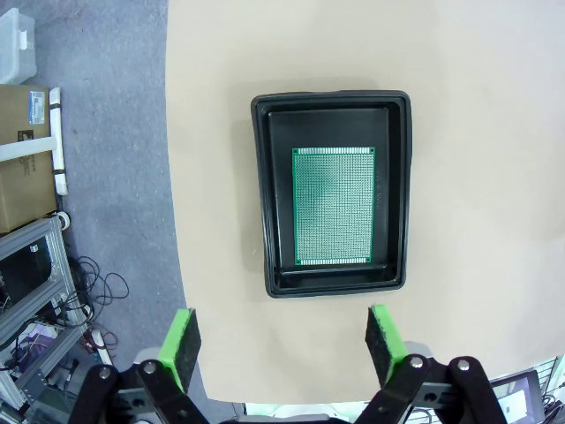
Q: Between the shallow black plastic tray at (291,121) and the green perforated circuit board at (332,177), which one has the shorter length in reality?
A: the green perforated circuit board
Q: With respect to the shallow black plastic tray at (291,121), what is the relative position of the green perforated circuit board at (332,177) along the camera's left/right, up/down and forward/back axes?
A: right by 39 millimeters, down by 50 millimeters, forward by 14 millimeters
